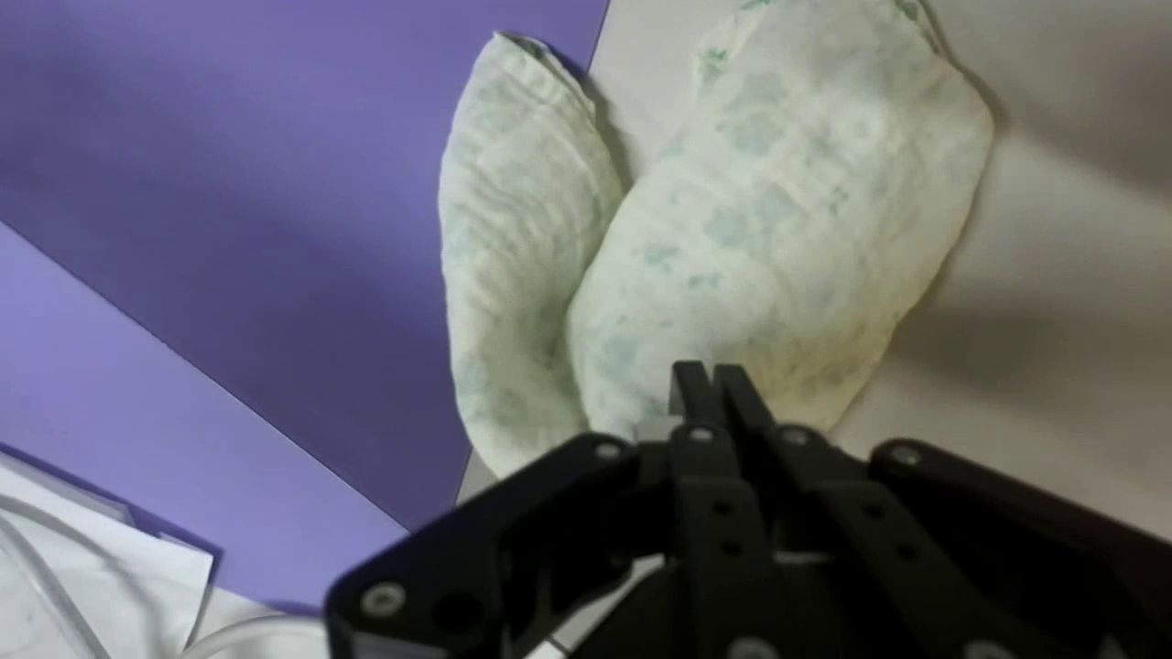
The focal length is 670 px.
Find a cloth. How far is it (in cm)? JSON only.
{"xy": [783, 230], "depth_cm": 21.1}
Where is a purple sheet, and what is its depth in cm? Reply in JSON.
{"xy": [225, 124], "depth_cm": 27.0}
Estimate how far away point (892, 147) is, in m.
0.212
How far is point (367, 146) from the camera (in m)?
0.265
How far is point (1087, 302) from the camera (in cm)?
24.6
